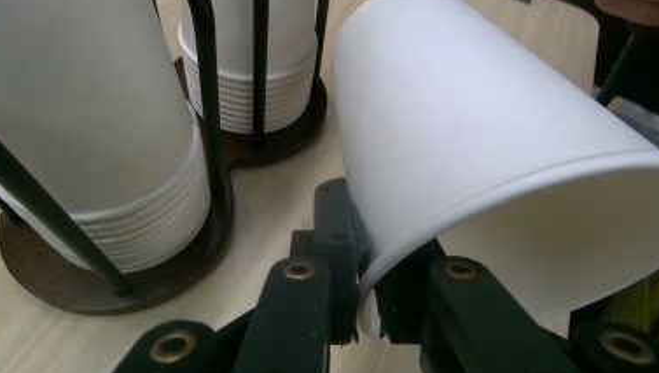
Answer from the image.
Prompt: Along the viewing direction, how far away is the surface at <315, 267> (centimeters)? Tell me briefly.
Response: The surface at <315, 267> sits about 6.9 cm away.

Prompt: Work out which of the surface at <338, 363> and the surface at <9, 167> is closer to the camera. Tell me briefly.
Response: Closer: the surface at <9, 167>

Prompt: Which is nearest the camera out of the surface at <500, 42> and the surface at <187, 300>? Tell me briefly.
Response: That's the surface at <500, 42>.

Prompt: Does the surface at <242, 41> sit beyond the 39 cm mark from the camera?
Response: no

Prompt: The surface at <182, 72> from the surface at <500, 42>, distance (centimeters)? Tell me briefly.
Response: Estimated: 20.7 cm.

Prompt: Let me know the depth of the surface at <182, 72>. In centimeters, please. Tell me briefly.
Response: The depth is 24.2 cm.

